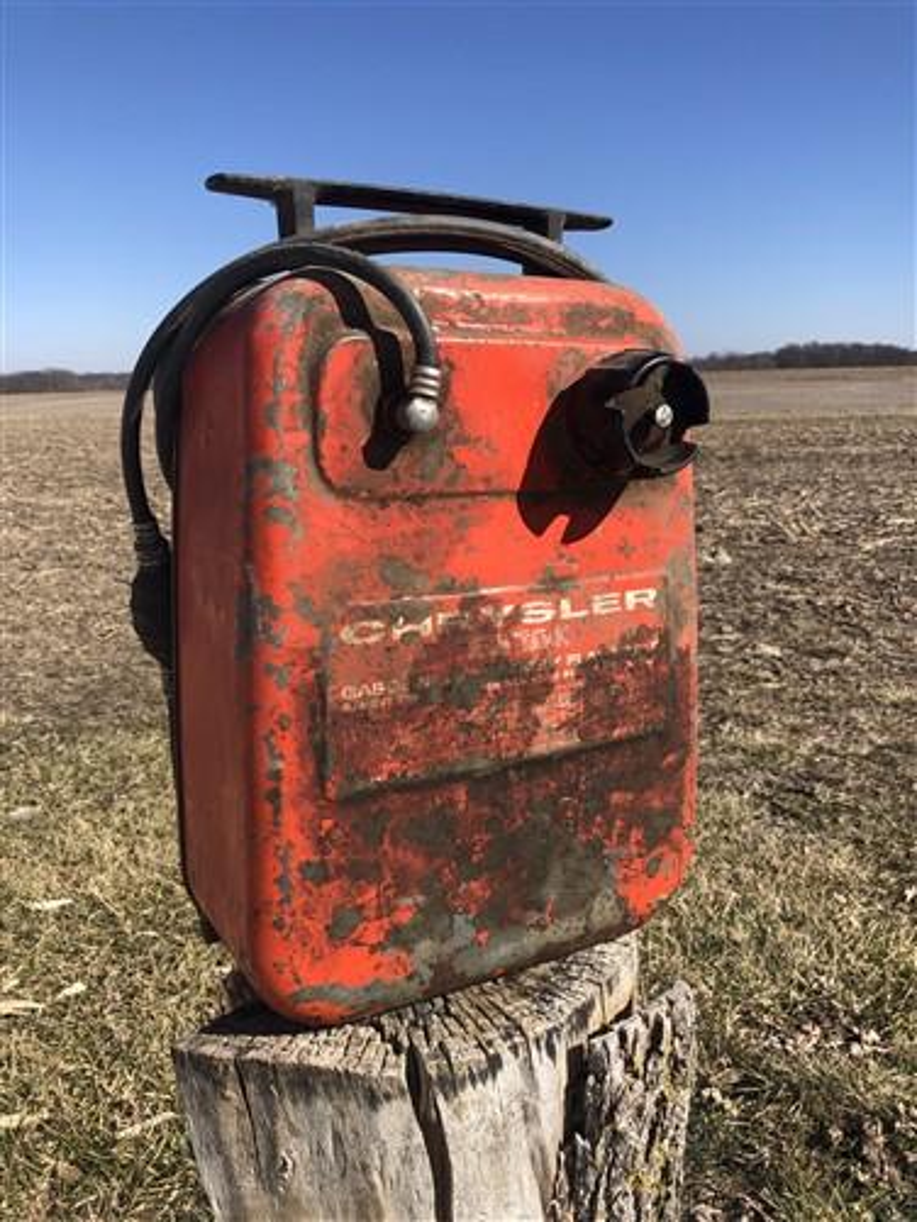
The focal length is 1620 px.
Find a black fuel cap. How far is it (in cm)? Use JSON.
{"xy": [637, 413], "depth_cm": 97.5}
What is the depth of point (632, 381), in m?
0.96
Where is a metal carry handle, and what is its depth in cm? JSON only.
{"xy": [396, 198], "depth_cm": 106.1}
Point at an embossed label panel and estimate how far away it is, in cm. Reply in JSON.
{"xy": [491, 679], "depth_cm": 98.6}
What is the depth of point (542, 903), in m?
1.03
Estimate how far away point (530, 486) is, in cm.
98.1
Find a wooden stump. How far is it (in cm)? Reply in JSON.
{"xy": [454, 1106], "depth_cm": 99.7}
